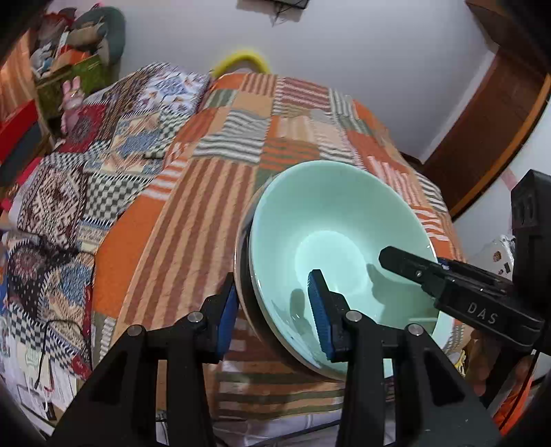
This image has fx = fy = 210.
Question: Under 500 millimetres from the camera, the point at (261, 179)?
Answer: Yes

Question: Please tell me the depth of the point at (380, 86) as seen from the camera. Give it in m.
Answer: 1.314 metres

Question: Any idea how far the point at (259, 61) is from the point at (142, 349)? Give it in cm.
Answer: 152.7 centimetres

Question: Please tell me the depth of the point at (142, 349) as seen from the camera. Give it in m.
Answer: 0.054 metres

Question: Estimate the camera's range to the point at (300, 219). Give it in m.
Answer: 0.154 metres

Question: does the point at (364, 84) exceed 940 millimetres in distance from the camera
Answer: Yes

